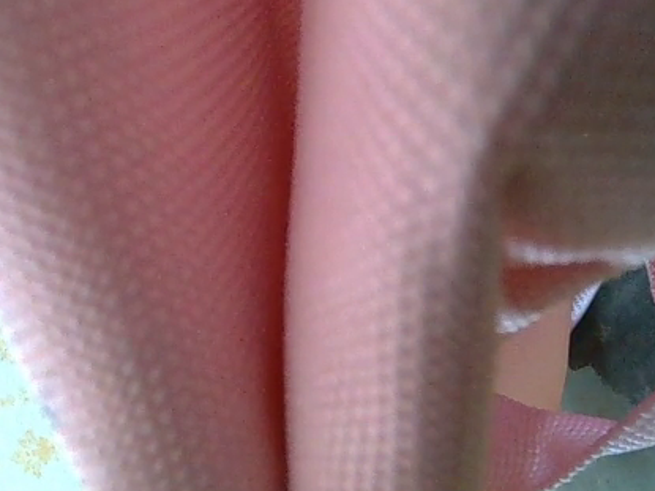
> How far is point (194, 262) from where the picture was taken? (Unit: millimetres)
58
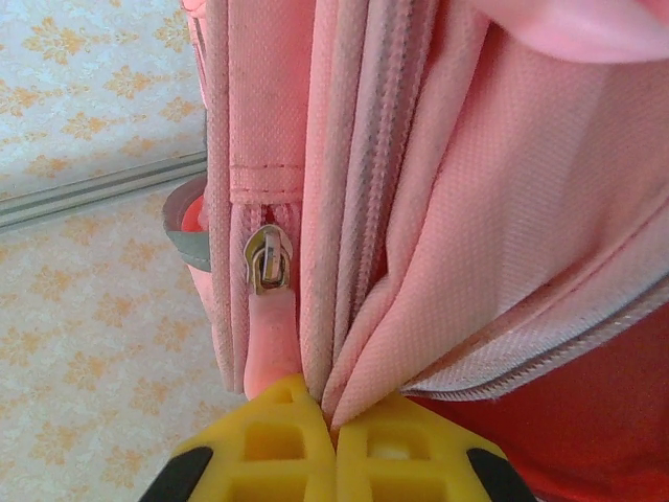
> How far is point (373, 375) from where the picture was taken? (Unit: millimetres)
71
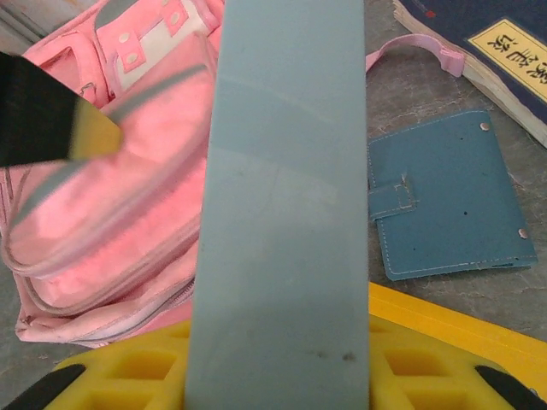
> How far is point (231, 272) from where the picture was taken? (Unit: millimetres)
62
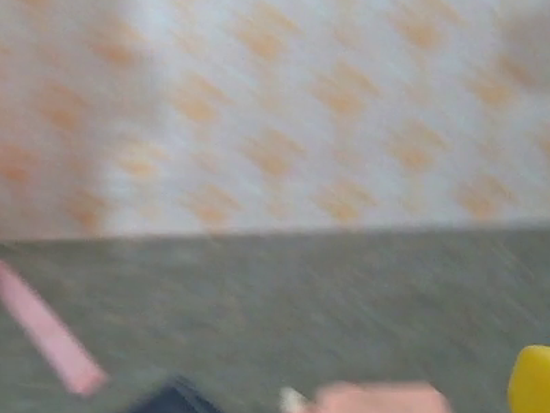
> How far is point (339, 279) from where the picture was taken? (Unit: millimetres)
525
